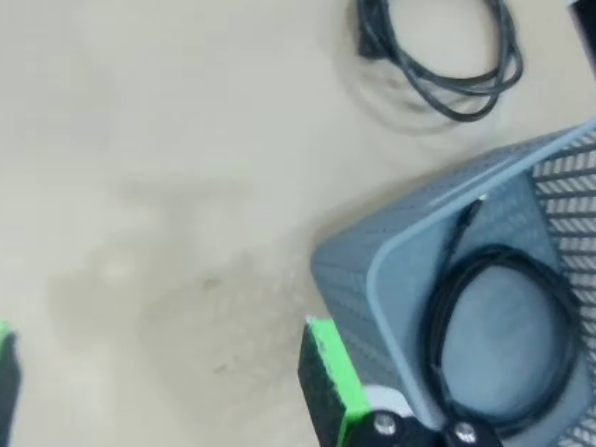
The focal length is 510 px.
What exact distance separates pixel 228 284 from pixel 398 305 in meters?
0.120

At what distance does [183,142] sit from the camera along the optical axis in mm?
353

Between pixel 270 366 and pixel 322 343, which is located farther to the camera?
pixel 270 366

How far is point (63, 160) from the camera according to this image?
327 millimetres

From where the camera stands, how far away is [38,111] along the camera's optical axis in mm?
319

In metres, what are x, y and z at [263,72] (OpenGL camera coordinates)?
(-0.025, 0.108, -0.356)

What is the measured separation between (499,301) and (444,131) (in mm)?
142

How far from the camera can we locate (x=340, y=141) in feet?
1.134

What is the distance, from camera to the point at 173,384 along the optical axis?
1.189ft

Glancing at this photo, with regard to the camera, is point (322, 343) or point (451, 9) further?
point (451, 9)

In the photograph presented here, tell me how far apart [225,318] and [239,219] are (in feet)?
0.232

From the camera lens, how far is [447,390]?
0.358m

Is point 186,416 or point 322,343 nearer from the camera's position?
point 322,343

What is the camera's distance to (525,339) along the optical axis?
378mm

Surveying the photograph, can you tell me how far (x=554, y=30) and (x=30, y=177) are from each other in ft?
1.279

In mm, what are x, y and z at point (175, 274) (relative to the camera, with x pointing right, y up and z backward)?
(-88, -37, -358)

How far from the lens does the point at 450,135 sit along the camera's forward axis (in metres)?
0.333

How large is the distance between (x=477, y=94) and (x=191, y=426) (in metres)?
0.314

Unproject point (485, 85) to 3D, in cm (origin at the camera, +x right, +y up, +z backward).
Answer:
(13.0, 9.5, -33.1)

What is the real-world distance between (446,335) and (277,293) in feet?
0.414

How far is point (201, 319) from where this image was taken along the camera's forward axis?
36.0 cm
